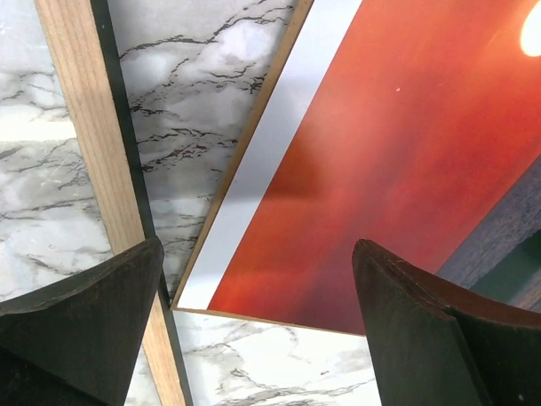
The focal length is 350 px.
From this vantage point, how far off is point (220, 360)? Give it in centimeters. 24.0 centimeters
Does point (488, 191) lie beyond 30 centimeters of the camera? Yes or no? No
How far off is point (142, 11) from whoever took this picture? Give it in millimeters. 121 millimeters
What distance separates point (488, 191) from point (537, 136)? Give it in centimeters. 3.5 centimeters
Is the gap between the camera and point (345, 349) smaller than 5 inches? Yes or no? No
